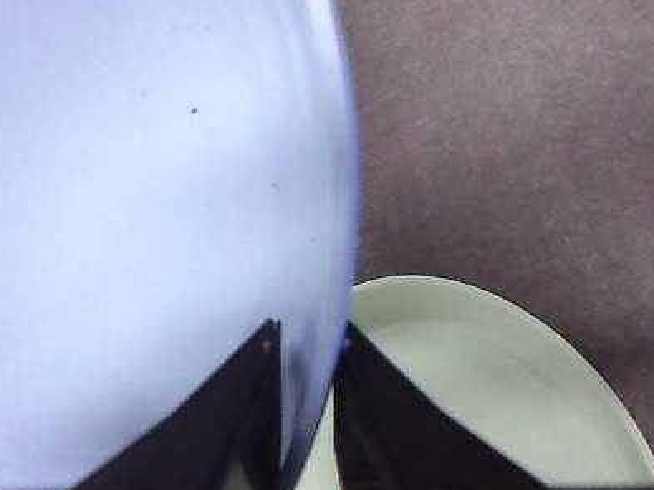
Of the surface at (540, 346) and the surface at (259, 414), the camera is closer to the surface at (259, 414).
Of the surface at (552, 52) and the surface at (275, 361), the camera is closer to the surface at (275, 361).
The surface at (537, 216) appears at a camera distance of thirty centimetres.
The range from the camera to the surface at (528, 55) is thirty centimetres.
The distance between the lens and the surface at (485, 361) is thirty-two centimetres.
